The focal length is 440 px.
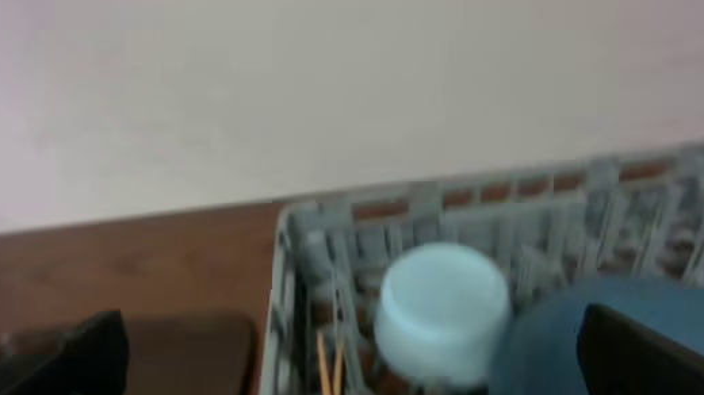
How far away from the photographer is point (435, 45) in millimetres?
528

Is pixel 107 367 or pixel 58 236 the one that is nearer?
pixel 107 367

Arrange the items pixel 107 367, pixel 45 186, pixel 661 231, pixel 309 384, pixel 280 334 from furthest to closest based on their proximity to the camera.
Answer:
1. pixel 45 186
2. pixel 661 231
3. pixel 309 384
4. pixel 280 334
5. pixel 107 367

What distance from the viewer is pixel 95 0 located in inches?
19.28

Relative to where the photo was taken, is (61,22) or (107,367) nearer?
(107,367)

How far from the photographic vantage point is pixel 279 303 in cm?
35.2

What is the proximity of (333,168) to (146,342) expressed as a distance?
1.026 ft

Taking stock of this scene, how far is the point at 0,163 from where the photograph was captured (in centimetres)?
60.2

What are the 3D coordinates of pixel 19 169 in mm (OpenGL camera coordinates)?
(-463, 39, -608)

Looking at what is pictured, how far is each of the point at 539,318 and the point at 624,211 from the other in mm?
264

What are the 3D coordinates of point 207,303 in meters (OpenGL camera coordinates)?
(-0.161, -0.118, -0.494)

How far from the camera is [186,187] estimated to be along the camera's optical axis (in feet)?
2.07

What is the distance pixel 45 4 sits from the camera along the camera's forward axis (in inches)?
19.33

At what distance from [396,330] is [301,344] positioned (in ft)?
0.34

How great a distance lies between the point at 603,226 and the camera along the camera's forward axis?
1.546ft

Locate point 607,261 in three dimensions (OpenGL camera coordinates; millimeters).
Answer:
(257, -64, -439)

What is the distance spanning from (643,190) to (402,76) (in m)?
0.30

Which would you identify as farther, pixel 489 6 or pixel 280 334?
pixel 489 6

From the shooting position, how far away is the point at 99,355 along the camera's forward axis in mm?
81

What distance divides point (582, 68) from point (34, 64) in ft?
2.23

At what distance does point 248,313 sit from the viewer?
47.5 centimetres

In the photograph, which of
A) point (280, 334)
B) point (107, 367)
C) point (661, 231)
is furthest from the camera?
point (661, 231)
